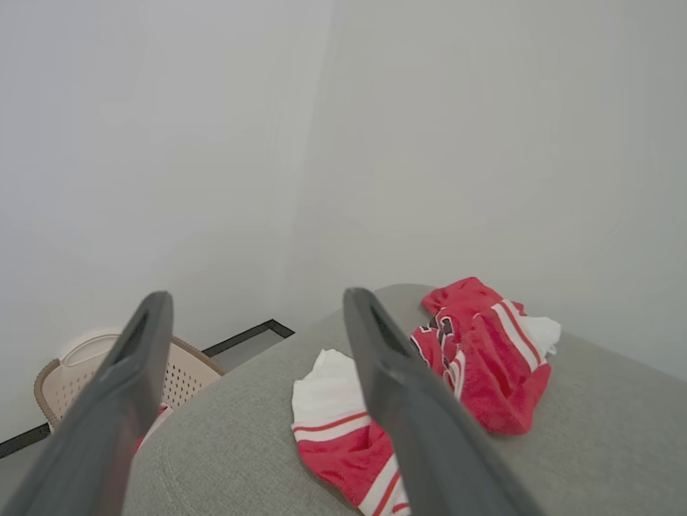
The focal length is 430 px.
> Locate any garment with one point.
(x=481, y=355)
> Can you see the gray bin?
No
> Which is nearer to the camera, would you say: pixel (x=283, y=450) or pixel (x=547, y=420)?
Pixel (x=283, y=450)
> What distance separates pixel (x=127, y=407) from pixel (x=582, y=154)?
72.3 cm
